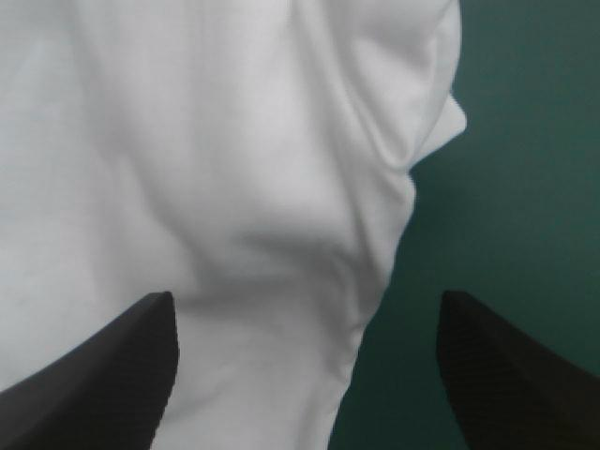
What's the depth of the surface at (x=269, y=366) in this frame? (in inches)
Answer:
7.5 inches
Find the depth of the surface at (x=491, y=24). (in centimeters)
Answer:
15.5 centimeters
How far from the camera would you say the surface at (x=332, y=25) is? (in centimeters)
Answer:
15.9 centimeters
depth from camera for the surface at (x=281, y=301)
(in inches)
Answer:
7.2 inches
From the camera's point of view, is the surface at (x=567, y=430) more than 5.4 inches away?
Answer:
No
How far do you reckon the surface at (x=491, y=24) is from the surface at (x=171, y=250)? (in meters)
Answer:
0.141 meters
